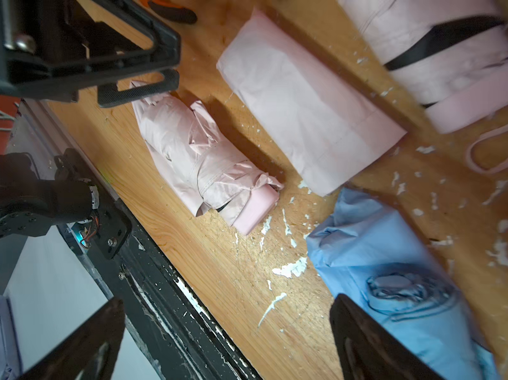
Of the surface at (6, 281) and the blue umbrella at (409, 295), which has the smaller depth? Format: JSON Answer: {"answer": "blue umbrella at (409, 295)"}
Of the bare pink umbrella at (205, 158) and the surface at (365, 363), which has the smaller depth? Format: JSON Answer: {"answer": "surface at (365, 363)"}
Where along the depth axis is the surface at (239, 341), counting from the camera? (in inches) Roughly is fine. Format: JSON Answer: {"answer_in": 10}
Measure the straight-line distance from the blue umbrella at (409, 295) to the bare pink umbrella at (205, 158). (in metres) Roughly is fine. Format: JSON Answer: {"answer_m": 0.19}
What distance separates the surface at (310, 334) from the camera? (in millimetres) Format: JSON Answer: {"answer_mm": 229}
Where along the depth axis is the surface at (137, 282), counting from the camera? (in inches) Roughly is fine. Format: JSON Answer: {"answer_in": 12}
